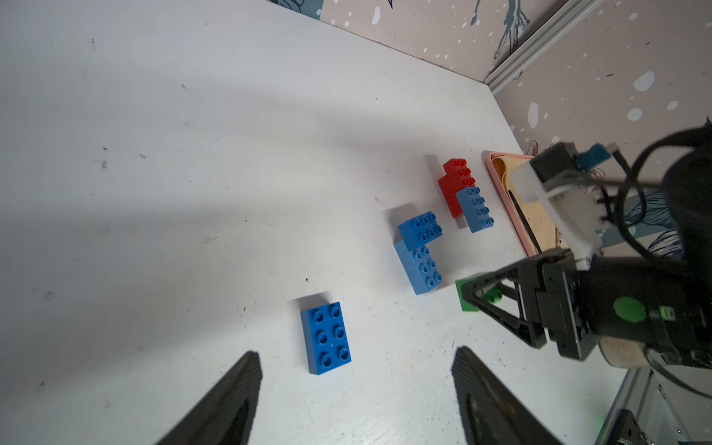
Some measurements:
the light blue brick located at (422, 269) left or right of hand: right
the lone dark blue brick located at (326, 338) lateral side relative to the gripper: left
fingertip-to-red bricks located at (455, 180) distance: 13.8 inches
